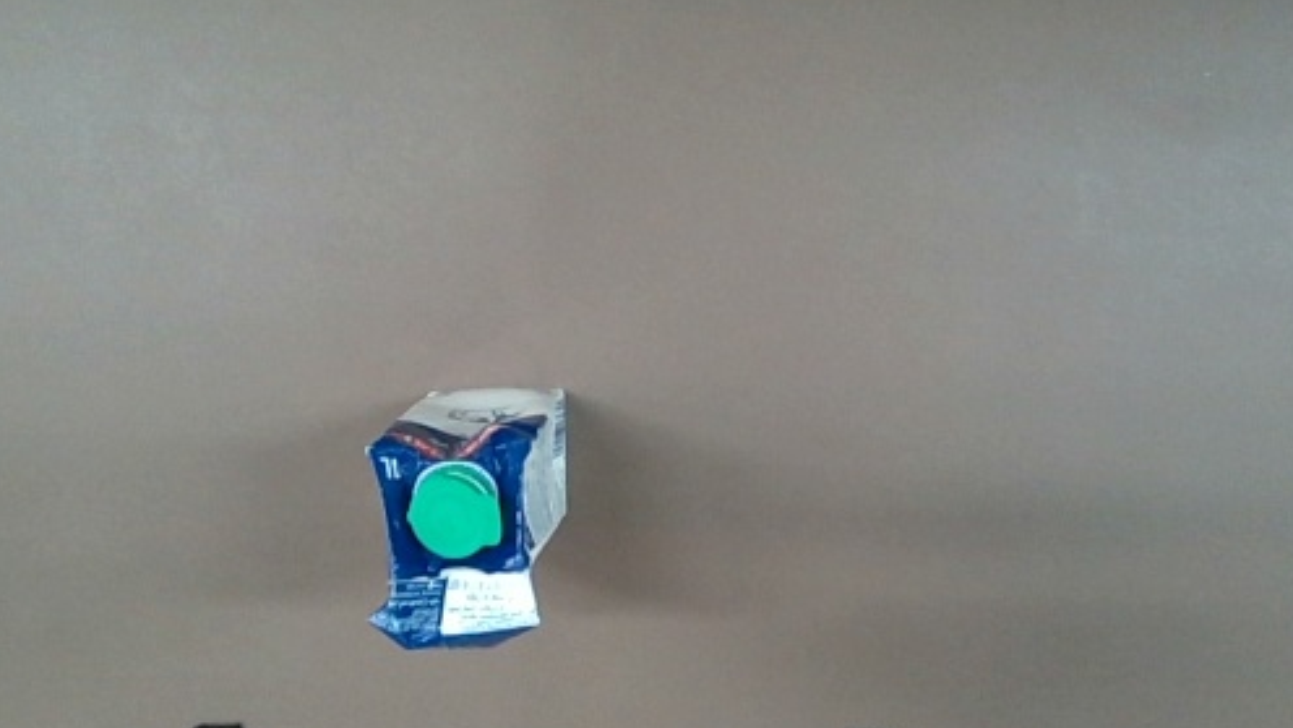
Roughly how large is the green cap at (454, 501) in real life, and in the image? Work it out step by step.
Actual size ≈ 3.5 cm
Opposite edges: (454, 463), (454, 559)
Size in the image = 559 - 463 = 96 px
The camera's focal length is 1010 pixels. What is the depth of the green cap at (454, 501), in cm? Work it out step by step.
Distance = focal length * actual size / size in the image = 1010 * 3.5 / 96 = 36.8 cm
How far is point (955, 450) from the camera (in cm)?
55.8
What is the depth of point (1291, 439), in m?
0.56
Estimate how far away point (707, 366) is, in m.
0.55
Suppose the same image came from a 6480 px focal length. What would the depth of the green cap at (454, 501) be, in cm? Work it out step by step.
Distance = focal length * actual size / size in the image = 6480 * 3.5 / 96 = 236.2 cm
